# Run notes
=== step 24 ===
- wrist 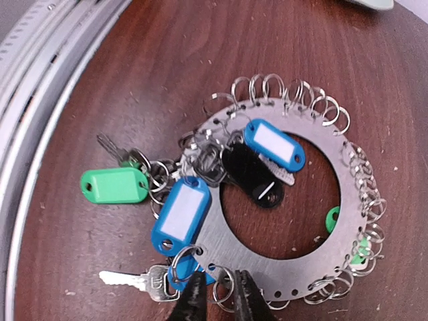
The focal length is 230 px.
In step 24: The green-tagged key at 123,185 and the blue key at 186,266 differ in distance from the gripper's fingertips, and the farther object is the green-tagged key.
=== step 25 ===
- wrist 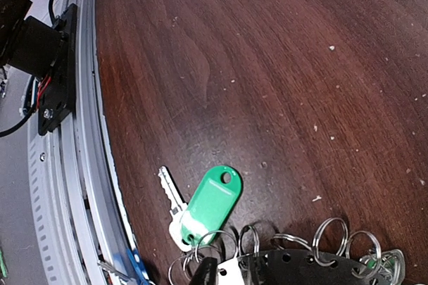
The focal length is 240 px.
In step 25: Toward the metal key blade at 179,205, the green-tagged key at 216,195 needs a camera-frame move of 0.022 m left, 0.009 m down and 0.008 m forward.
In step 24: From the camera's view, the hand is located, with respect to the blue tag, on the left.
